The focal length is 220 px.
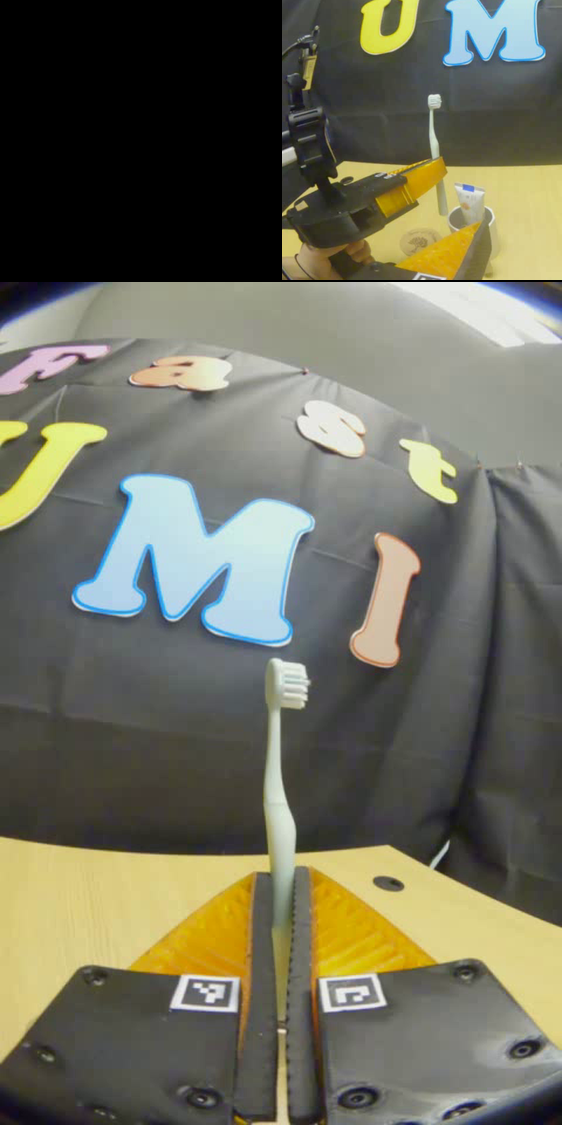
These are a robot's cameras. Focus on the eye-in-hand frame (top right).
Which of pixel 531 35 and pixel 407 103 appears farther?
pixel 407 103

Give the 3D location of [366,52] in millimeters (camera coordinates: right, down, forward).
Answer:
(-289, -400, 865)

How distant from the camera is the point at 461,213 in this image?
0.350 meters

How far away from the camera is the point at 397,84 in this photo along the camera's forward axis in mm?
833

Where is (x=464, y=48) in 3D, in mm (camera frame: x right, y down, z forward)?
(120, -357, 692)

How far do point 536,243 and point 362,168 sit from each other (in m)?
0.641

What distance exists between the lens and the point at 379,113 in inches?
35.34

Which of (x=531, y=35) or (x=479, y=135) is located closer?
(x=531, y=35)

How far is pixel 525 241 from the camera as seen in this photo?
1.065ft

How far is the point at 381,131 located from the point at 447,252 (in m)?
0.836

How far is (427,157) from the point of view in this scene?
2.812ft

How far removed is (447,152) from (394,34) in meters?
0.583

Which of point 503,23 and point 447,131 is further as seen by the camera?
point 447,131

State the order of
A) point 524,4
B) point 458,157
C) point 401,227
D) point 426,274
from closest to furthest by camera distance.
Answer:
point 426,274
point 401,227
point 524,4
point 458,157

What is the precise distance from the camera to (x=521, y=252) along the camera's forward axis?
30.5cm

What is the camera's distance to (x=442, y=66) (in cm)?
74.3

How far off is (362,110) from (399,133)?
0.221 meters

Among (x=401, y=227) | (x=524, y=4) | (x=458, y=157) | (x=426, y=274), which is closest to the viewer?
(x=426, y=274)

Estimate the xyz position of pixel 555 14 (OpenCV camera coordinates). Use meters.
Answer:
(0.377, -0.492, 0.509)

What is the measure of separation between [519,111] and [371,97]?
60.4cm

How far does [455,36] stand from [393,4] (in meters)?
0.385

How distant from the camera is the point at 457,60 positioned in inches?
28.12

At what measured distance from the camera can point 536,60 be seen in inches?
23.11
